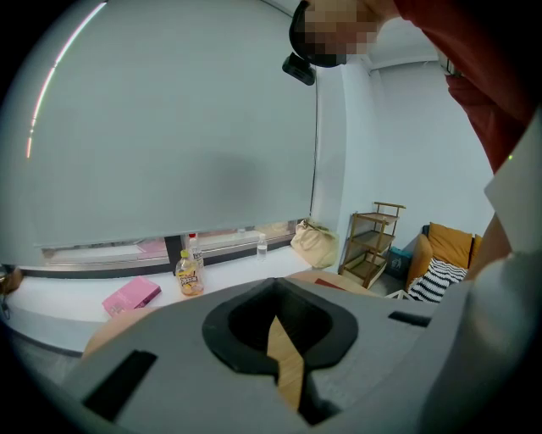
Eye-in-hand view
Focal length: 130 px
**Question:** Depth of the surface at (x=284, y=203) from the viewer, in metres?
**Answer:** about 0.80 m

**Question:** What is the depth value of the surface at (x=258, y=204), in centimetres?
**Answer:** about 69 cm

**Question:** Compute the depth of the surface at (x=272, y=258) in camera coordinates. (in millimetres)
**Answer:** about 811 mm

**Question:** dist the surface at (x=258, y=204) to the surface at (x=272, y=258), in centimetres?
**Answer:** about 37 cm

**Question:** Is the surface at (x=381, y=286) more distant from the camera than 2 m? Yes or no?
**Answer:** no

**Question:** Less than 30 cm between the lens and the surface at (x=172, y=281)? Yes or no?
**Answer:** no

